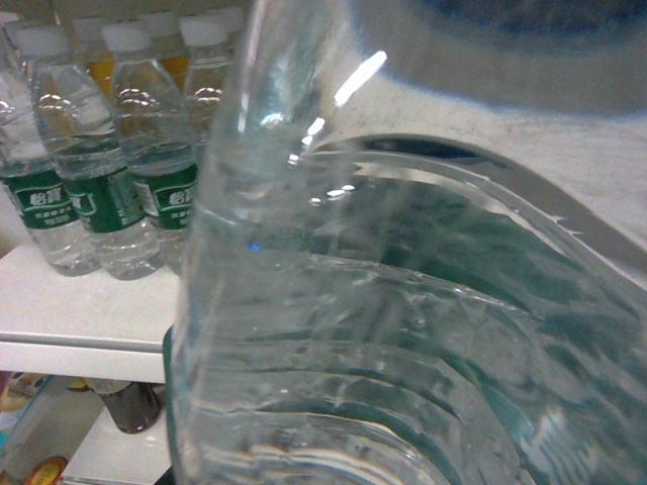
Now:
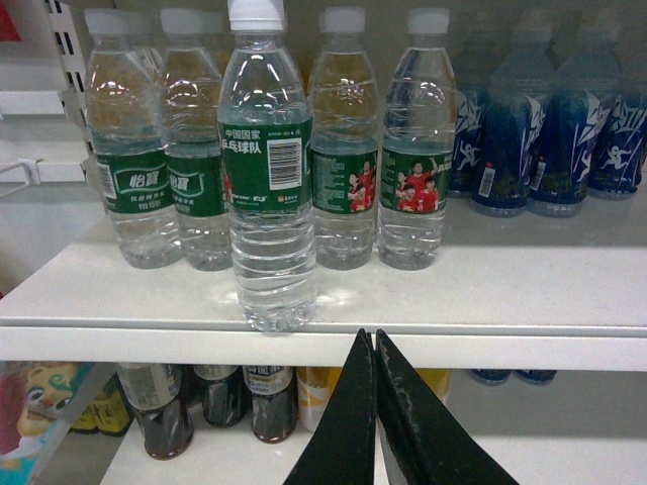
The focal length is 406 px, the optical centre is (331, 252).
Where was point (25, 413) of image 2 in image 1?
[6, 391]
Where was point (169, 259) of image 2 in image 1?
[91, 266]
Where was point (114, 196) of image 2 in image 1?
[22, 213]
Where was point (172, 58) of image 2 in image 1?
[40, 79]
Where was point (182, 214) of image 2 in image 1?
[86, 230]
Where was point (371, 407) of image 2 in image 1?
on the gripper
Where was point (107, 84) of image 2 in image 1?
out of view
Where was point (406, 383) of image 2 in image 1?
on the gripper
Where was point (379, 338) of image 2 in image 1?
on the gripper
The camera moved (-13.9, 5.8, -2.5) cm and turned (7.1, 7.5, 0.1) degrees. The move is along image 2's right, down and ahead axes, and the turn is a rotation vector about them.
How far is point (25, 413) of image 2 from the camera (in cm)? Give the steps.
In image 1: (6, 391)
Lens distortion: small
With the camera's turn undone = (6, 391) rotated by (-7.1, -7.5, -0.1) degrees = (-115, 474)
Disparity in x = -115 - 25 = -140 px
Pixels from centre = -115 - 331 = -446 px
Depth = (focal length * move right - pixels from centre * move ahead) / disparity = (406 * (-13.9) - (-446) * (-2.5)) / (-140) = (-5643.4 - 1115) / (-140) = -6758.4 / (-140) = 48.3 cm
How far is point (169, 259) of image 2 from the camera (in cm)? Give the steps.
In image 1: (91, 266)
Lens distortion: small
With the camera's turn undone = (91, 266) rotated by (-7.1, -7.5, -0.1) degrees = (9, 321)
Disparity in x = 9 - 169 = -160 px
Pixels from centre = 9 - 331 = -322 px
Depth = (focal length * move right - pixels from centre * move ahead) / disparity = (406 * (-13.9) - (-322) * (-2.5)) / (-160) = (-5643.4 - 805) / (-160) = -6448.4 / (-160) = 40.3 cm
